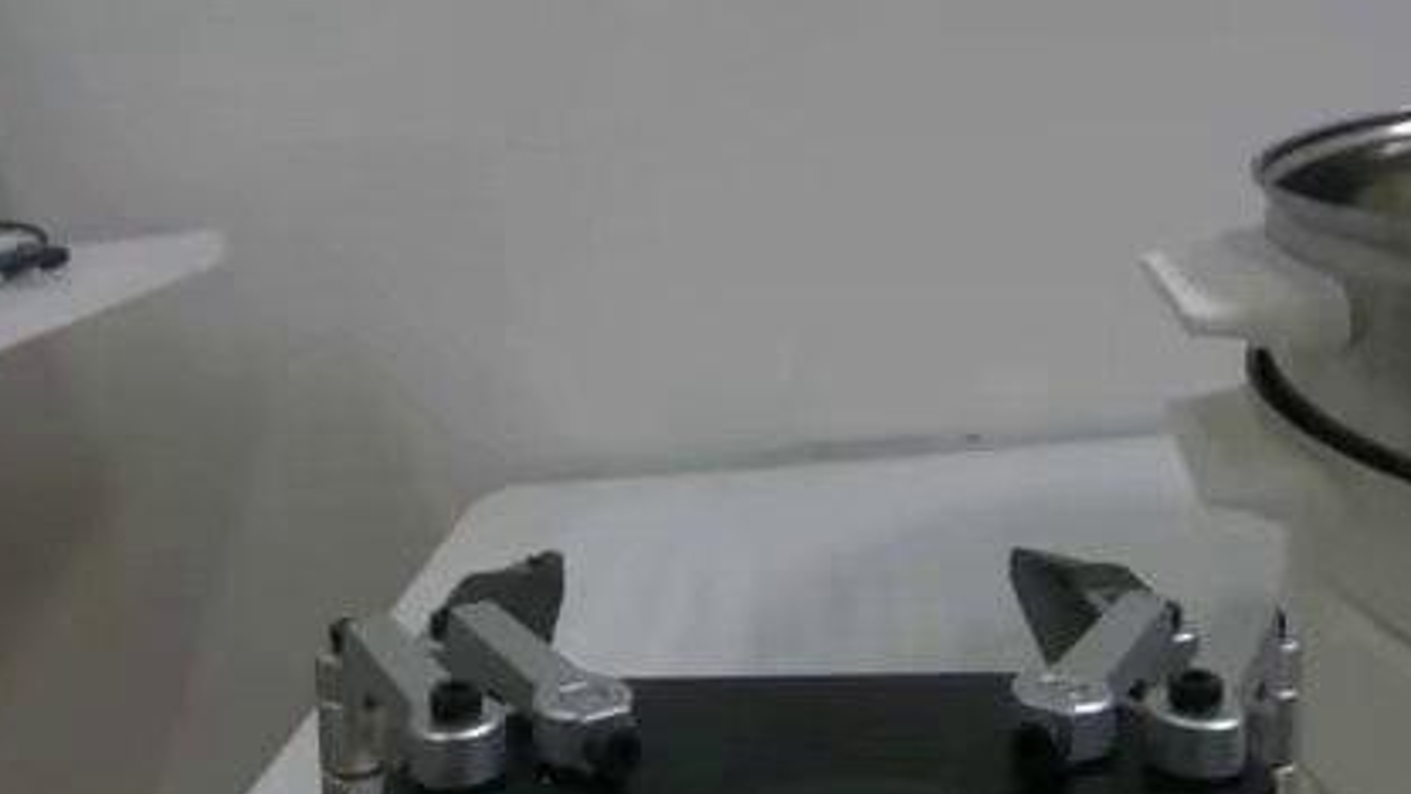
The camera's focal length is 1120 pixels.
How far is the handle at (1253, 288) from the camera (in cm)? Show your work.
Real span ≈ 5.4 cm
Edge pixels: (1158, 288), (1341, 288)
Span in pixels = 1341 - 1158 = 183 px
Depth = focal length * real span / span in pixels = 1120 * 5.4 / 183 = 33.0 cm
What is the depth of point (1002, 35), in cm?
67.4
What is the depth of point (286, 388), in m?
0.80
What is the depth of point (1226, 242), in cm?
37.2
